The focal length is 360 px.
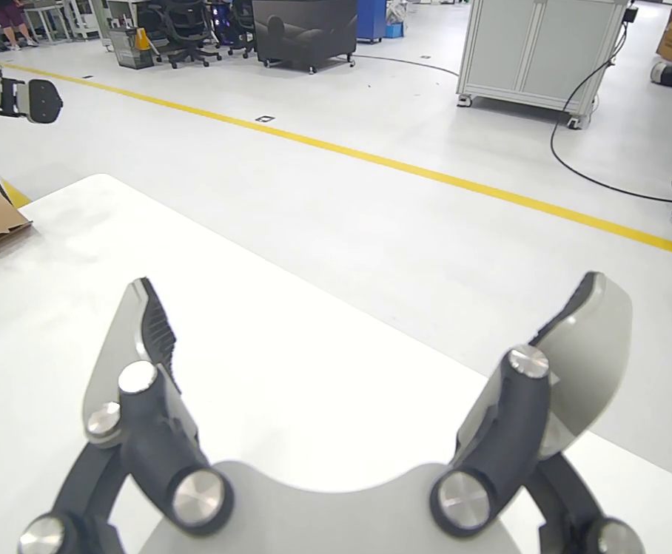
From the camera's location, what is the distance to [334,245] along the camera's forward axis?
4.823 feet

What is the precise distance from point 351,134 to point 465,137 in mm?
772

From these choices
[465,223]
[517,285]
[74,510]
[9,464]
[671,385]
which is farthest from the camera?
[465,223]

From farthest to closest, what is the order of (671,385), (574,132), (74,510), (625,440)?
(574,132)
(671,385)
(625,440)
(74,510)

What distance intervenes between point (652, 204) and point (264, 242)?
6.492 ft

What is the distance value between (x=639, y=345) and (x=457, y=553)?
1.421 metres

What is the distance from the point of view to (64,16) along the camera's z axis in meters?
2.564

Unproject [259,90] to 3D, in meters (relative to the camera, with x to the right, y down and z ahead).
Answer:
(-0.572, -1.401, 2.550)

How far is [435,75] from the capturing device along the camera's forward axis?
10.652ft

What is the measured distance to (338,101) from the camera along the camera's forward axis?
2.594 meters

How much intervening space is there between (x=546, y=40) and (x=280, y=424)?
3009mm

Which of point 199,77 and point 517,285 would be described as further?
point 199,77

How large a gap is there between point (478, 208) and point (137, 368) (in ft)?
5.888

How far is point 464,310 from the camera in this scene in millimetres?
1226

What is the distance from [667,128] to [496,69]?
57.21 inches

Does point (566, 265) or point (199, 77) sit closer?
point (566, 265)

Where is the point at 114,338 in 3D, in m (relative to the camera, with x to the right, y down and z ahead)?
(-0.057, 0.015, 0.094)

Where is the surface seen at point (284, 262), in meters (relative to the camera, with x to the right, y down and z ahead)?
(-0.196, -0.068, 1.380)

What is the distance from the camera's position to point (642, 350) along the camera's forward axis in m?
1.067

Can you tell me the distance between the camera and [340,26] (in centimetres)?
272.8

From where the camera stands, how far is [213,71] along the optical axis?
2711 mm

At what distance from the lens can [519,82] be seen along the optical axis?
245.7cm

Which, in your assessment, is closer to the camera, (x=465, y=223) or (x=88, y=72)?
(x=465, y=223)
